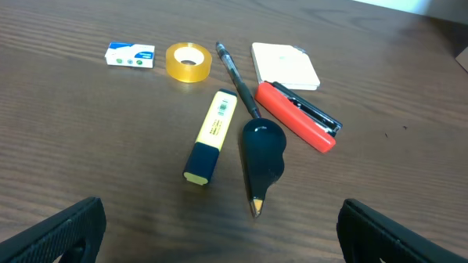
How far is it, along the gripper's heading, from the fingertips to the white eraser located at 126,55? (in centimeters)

23 centimetres

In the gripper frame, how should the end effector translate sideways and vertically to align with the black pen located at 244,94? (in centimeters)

right 3 centimetres; down 3 centimetres

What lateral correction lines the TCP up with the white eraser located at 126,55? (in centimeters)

left 11 centimetres

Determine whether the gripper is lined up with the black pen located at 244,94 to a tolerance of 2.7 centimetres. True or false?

false

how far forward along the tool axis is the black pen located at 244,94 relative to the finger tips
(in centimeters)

21 centimetres

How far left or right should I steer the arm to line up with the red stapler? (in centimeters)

right 9 centimetres

